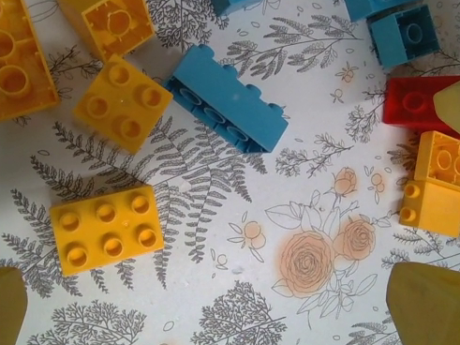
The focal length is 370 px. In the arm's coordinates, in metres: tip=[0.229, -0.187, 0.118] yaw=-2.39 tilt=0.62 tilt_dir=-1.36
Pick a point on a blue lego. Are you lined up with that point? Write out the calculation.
Blue lego: pixel (228, 110)
Going straight down, the gripper lands at: (144, 234)
Error right in the picture: about 0.038 m
Error up in the picture: about 0.059 m
Picture right, in the arm's axes = (cos(yaw), sin(yaw)) = (cos(-2.39), sin(-2.39)) = (-0.731, -0.683)
Picture up, in the arm's axes = (-sin(yaw), cos(yaw)) = (0.683, -0.731)
Move = error right * picture right + error up * picture up = 0.038 * (-0.731, -0.683) + 0.059 * (0.683, -0.731) = (0.013, -0.069) m
New position = tip + move = (0.229, -0.187) + (0.013, -0.069) = (0.242, -0.256) m
Length of the move = sqrt(0.013^2 + (-0.069)^2) = 0.070 m
Lined up (within 0.02 m)? 0.070 >= 0.02, so no
